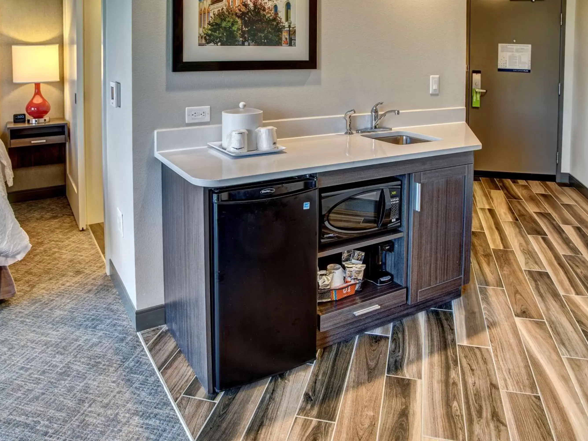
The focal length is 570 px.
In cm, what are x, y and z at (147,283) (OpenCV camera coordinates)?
(-68, 29, 264)

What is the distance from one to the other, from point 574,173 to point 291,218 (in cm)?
420

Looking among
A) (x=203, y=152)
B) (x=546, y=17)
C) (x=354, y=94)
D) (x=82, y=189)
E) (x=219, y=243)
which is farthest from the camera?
(x=546, y=17)

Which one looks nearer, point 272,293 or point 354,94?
point 272,293

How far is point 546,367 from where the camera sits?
92.0 inches

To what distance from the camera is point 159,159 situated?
244 cm

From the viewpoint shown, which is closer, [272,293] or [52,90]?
[272,293]

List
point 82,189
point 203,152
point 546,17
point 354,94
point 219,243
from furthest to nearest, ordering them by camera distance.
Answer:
point 546,17 > point 82,189 > point 354,94 > point 203,152 > point 219,243

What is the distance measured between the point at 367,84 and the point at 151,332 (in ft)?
5.50

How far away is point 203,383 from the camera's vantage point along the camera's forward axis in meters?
2.21

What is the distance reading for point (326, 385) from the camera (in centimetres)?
224

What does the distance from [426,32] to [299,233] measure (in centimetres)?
163

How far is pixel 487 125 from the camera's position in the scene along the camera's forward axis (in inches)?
224

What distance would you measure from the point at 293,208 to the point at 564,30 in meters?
4.43

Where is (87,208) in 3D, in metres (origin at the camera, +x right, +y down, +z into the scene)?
(-1.51, -0.09, 4.16)

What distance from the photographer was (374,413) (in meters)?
2.05

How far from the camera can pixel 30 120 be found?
15.0 ft

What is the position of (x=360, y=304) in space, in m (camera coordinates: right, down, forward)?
(0.30, 0.38, 2.56)

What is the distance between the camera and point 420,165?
2590 millimetres

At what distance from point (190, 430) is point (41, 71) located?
3.51 m

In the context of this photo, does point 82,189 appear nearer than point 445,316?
No

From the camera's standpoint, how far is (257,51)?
263 cm

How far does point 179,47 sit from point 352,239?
112 cm
